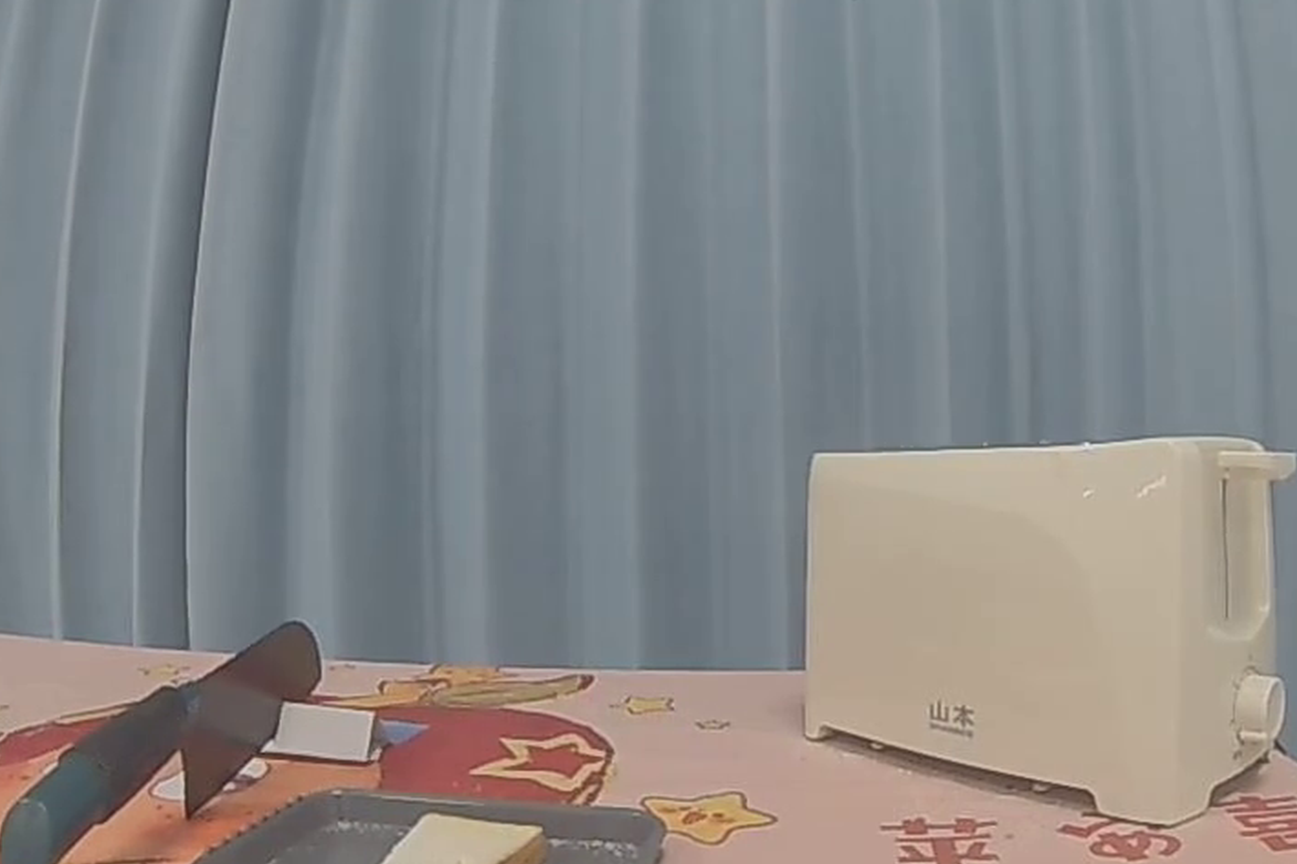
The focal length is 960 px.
Determine whether the cream toaster seen at [1042, 616] is narrower than 10 cm. Answer in JSON.
=> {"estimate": false}
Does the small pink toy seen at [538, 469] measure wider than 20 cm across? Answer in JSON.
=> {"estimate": null}
Where in the image do you see the teal handle, and how far from the camera (in cm)? Answer in JSON.
=> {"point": [154, 753], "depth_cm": 31.2}
